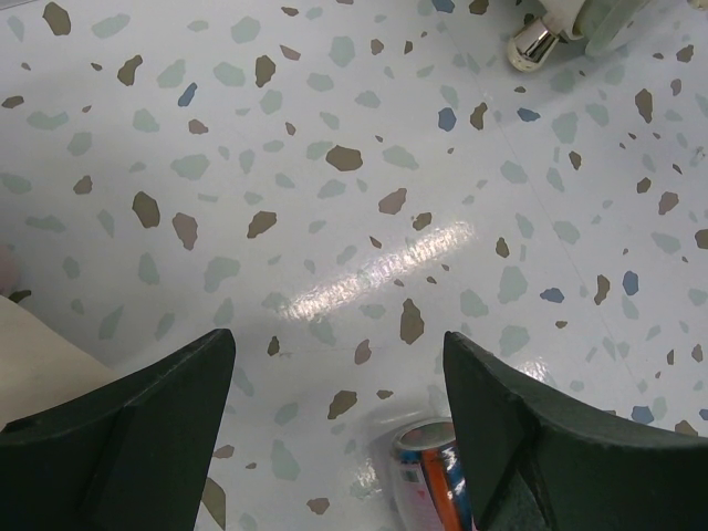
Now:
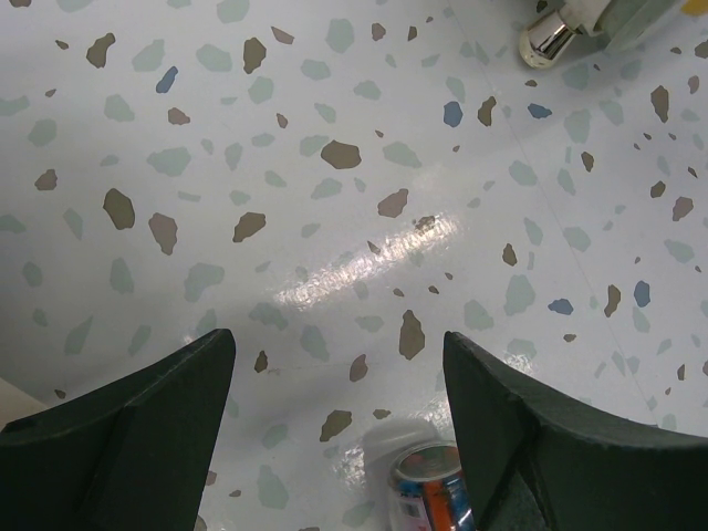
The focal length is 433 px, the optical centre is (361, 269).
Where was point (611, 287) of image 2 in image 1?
[600, 276]
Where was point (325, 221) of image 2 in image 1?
[331, 218]
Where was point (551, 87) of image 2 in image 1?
[539, 93]
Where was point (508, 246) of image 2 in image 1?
[500, 239]
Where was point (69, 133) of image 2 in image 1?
[102, 143]
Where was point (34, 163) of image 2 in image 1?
[73, 170]
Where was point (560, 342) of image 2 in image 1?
[552, 328]
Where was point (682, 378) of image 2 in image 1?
[671, 363]
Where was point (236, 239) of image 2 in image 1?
[250, 235]
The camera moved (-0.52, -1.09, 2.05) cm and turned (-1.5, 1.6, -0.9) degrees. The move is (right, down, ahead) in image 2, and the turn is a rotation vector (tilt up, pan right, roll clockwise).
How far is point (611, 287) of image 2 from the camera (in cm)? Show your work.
In image 1: (600, 276)
Lens distortion: small
Without the rotation = (600, 276) rotated by (1.5, -1.6, 0.9) degrees = (584, 268)
Parallax in x = 584 - 611 = -27 px
Pixels from centre = 584 - 361 = 223 px
Depth = (focal length · move right - pixels from centre · move ahead) / parallax = (433 · (-0.52) - 223 · 2.05) / (-27) = (-225.16 - 457.15) / (-27) = -682.31 / (-27) = 25.3 cm
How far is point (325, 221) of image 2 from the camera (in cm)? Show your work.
In image 1: (331, 218)
Lens distortion: small
Without the rotation = (331, 218) rotated by (1.5, -1.6, 0.9) degrees = (320, 206)
Parallax in y = 206 - 221 = -15 px
Pixels from centre = 206 - 269 = -63 px
Depth = (focal length · move down - pixels from centre · move ahead) / parallax = (433 · (-1.09) - (-63) · 2.05) / (-15) = (-471.97 - (-129.15)) / (-15) = -342.82 / (-15) = 22.9 cm
